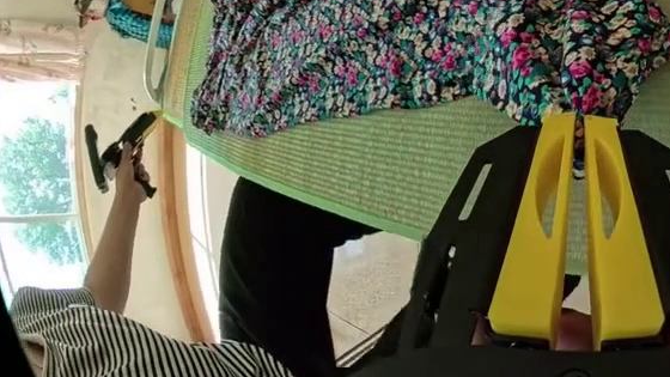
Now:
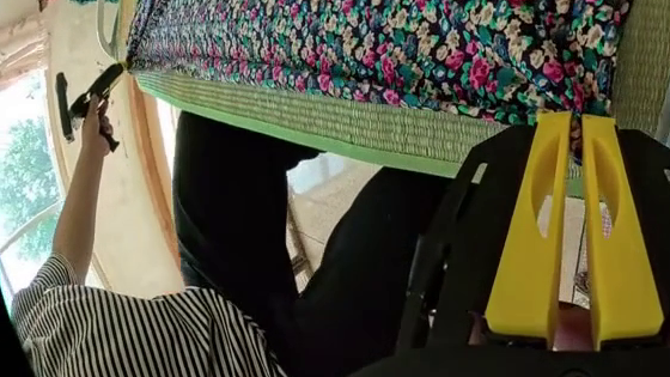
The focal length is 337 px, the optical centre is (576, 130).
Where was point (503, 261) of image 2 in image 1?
on the gripper
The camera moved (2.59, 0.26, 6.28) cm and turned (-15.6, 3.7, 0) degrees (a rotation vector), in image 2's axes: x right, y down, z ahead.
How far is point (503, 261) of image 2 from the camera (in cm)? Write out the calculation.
Same point in image 1: it moves with the camera, so can't triangulate
Estimated depth ≈ 7.0 cm
